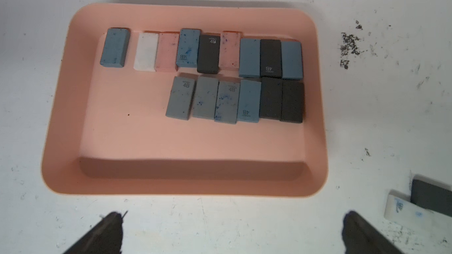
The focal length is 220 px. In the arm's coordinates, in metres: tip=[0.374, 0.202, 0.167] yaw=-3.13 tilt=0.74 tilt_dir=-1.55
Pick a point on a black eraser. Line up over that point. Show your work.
Black eraser: pixel (432, 197)
Where the gripper would land: (235, 190)
Offset right in the image ≈ 0.212 m
Offset up in the image ≈ -0.007 m
Image right, in the arm's axes = (cos(yaw), sin(yaw)) = (cos(-3.13), sin(-3.13)) = (-1.000, -0.012)
Image up, in the arm's axes = (-sin(yaw), cos(yaw)) = (0.012, -1.000)
Move = offset right × image right + offset up × image up = 0.212 × (-1.000, -0.012) + (-0.007) × (0.012, -1.000) = (-0.212, 0.004) m
New position = tip + move = (0.374, 0.202) + (-0.212, 0.004) = (0.162, 0.206) m
Distance to move = √((-0.212)² + 0.004²) = 0.212 m
Lined up to begin with (within 0.02 m)? 0.212 ≥ 0.02, so no
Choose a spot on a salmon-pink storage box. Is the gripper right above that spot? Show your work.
Salmon-pink storage box: pixel (117, 149)
Where the gripper would land: (235, 190)
Offset right in the image ≈ -0.132 m
Offset up in the image ≈ 0.039 m
Image right, in the arm's axes = (cos(yaw), sin(yaw)) = (cos(-3.13), sin(-3.13)) = (-1.000, -0.012)
Image up, in the arm's axes = (-sin(yaw), cos(yaw)) = (0.012, -1.000)
Move = offset right × image right + offset up × image up = -0.132 × (-1.000, -0.012) + 0.039 × (0.012, -1.000) = (0.132, -0.037) m
New position = tip + move = (0.374, 0.202) + (0.132, -0.037) = (0.506, 0.165) m
Distance to move = √(0.132² + (-0.037)²) = 0.137 m
Lined up (within 0.02 m)? 0.137 ≥ 0.02, so no
